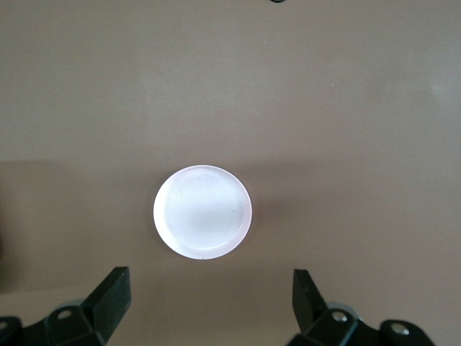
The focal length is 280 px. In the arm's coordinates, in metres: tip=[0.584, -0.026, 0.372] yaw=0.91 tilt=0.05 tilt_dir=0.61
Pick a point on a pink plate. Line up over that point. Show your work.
Pink plate: at (203, 212)
Spot straight below the gripper: (215, 180)
Gap right in the image ≈ -0.024 m
Gap up in the image ≈ -0.063 m
Image right, in the arm's axes = (cos(yaw), sin(yaw)) = (cos(0.91), sin(0.91)) = (0.614, 0.790)
Image up, in the arm's axes = (-sin(yaw), cos(yaw)) = (-0.790, 0.614)
Move = gap right * image right + gap up * image up = -0.024 * (0.614, 0.790) + (-0.063) * (-0.790, 0.614) = (0.035, -0.058) m
New position = tip + move = (0.584, -0.026) + (0.035, -0.058) = (0.619, -0.084) m
Length of the move = sqrt(0.035^2 + (-0.058)^2) = 0.068 m
Lined up before moving (within 0.02 m)? 0.068 >= 0.02, so no
